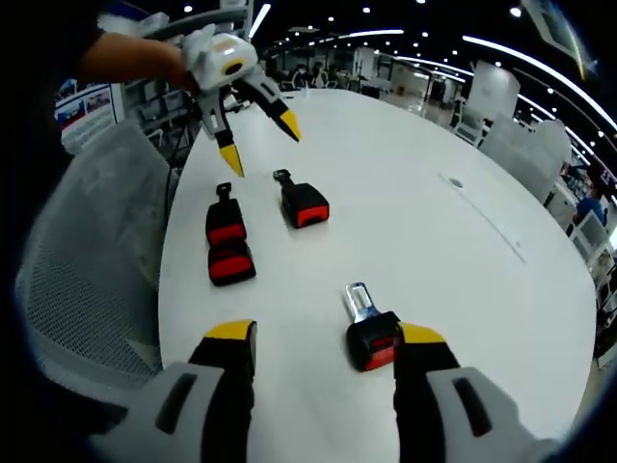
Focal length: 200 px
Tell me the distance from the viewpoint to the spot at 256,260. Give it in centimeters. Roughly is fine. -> The spot at 256,260 sits about 23 cm away.
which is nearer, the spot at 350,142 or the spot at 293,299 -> The spot at 293,299 sits closer.
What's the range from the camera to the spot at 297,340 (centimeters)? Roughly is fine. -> The camera is 17 cm from the spot at 297,340.
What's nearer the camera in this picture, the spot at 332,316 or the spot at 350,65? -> The spot at 332,316, I think.
